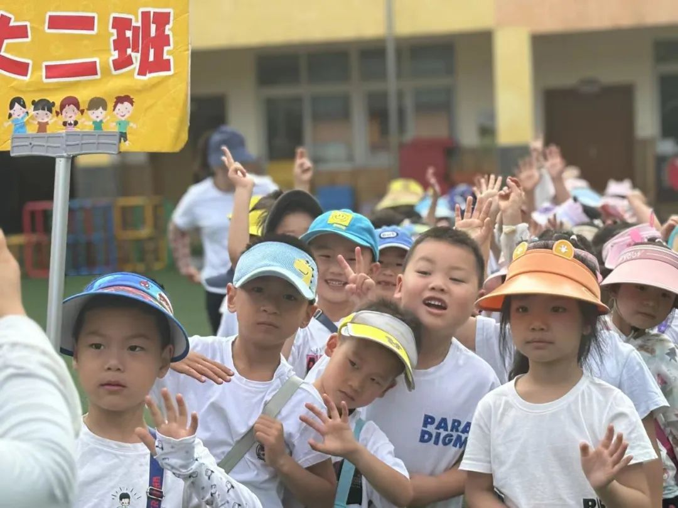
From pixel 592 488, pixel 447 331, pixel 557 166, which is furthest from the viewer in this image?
pixel 557 166

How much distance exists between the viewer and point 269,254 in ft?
11.4

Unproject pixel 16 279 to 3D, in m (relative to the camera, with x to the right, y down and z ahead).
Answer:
(-0.55, 0.04, 1.88)

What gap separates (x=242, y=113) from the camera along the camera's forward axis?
19469 millimetres

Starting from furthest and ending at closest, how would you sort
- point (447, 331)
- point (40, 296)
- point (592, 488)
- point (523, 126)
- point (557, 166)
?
point (523, 126) → point (40, 296) → point (557, 166) → point (447, 331) → point (592, 488)

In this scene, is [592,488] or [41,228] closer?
[592,488]

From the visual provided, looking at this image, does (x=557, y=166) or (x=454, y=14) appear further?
(x=454, y=14)

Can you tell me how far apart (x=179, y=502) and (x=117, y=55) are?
1.48m

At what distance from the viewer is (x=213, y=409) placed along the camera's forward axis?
3355 mm

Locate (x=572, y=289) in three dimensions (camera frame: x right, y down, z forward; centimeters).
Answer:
(67, 10, 314)

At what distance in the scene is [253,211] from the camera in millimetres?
5410

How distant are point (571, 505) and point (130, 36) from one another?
6.39 ft

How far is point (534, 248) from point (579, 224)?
9.95 feet

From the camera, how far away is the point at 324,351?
3.95 meters

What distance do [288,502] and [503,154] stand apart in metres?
14.2

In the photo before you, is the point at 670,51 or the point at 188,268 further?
the point at 670,51

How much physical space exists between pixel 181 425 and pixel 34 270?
14.8 m

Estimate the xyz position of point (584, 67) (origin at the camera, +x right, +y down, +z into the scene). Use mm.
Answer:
(4196, -3191, 18672)

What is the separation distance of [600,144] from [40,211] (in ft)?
31.5

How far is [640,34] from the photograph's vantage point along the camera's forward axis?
1833 centimetres

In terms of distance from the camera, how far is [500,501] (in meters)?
3.18

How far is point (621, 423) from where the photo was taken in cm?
305

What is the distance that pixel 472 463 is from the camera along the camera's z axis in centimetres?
320
